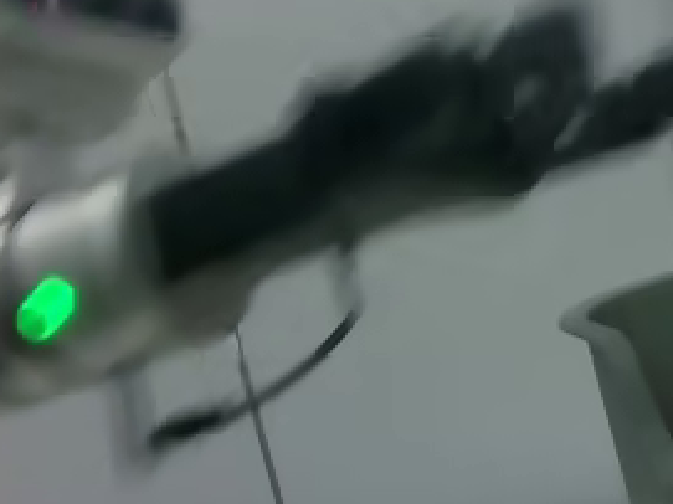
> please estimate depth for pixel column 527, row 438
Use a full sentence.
Pixel column 527, row 438 is at a depth of 88.8 centimetres.
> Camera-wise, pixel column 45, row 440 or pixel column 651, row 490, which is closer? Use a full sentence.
The nearer to the camera, of pixel column 45, row 440 and pixel column 651, row 490, is pixel column 651, row 490.
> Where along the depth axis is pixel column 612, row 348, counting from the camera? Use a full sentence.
From where the picture was taken, pixel column 612, row 348 is about 45.5 centimetres away.
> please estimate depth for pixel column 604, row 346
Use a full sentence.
Looking through the camera, pixel column 604, row 346 is about 45.7 centimetres away.
